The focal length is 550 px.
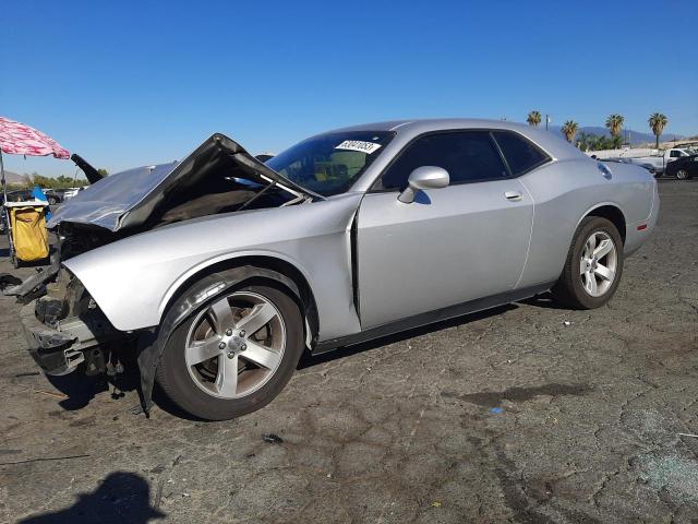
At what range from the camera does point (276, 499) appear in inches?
88.9

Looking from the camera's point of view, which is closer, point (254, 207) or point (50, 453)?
point (50, 453)

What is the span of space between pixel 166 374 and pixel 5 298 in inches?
172

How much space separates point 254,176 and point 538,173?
2214 mm

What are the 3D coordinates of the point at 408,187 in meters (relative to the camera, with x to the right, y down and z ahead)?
(0.36, -0.45, 3.32)

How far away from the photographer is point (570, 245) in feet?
14.2

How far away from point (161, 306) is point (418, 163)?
188cm

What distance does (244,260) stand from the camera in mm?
2891

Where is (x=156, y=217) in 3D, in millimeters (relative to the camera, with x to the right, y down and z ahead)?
(-1071, -246, 3074)

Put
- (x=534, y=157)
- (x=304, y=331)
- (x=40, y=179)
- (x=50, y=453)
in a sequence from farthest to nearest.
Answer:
(x=40, y=179) > (x=534, y=157) > (x=304, y=331) > (x=50, y=453)

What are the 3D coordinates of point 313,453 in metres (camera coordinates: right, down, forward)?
(-0.17, 0.90, 2.60)

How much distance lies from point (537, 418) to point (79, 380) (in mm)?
2814

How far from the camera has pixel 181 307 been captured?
2674 mm

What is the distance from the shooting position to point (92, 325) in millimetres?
2725

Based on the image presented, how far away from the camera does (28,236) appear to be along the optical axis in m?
8.74

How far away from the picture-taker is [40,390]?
11.4 feet

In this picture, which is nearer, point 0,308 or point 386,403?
point 386,403

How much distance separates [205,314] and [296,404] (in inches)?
29.2

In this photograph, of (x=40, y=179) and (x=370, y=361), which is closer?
(x=370, y=361)

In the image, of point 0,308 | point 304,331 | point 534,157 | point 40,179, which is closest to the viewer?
point 304,331

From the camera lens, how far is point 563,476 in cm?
235

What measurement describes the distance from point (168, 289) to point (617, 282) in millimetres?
3846

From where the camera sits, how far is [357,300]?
324 cm
